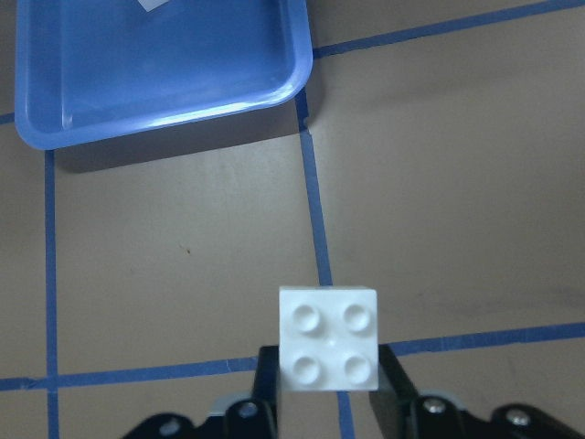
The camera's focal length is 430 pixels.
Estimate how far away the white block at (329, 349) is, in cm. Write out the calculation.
True size ≈ 3.2 cm
Edge pixels: (329, 287), (329, 390)
Size in pixels = 390 - 287 = 103 px
Depth = focal length · true size / size in pixels = 430 · 3.2 / 103 = 13.4 cm
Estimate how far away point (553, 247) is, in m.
0.30
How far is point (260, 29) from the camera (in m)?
0.37
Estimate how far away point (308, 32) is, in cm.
32.9
